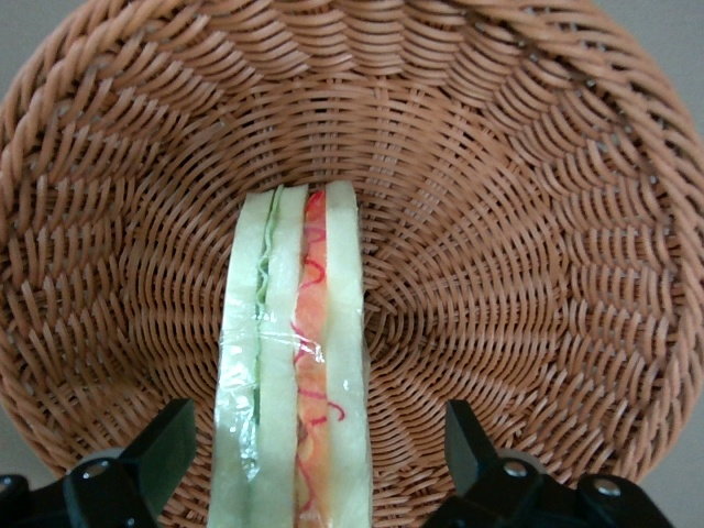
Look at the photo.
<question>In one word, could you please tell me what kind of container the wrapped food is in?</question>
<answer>Basket</answer>
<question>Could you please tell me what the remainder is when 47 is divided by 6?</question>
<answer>The remainder is 5</answer>
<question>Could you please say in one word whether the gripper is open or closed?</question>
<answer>Open</answer>
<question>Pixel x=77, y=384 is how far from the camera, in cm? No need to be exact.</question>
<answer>20</answer>
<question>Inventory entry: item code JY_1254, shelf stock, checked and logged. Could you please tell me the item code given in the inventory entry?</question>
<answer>The item code is JY_1254.</answer>
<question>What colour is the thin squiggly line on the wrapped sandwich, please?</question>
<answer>Pinkish red</answer>
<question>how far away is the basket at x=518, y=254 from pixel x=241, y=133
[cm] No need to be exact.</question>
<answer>13</answer>
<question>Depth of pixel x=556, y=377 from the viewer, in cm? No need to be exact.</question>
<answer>22</answer>
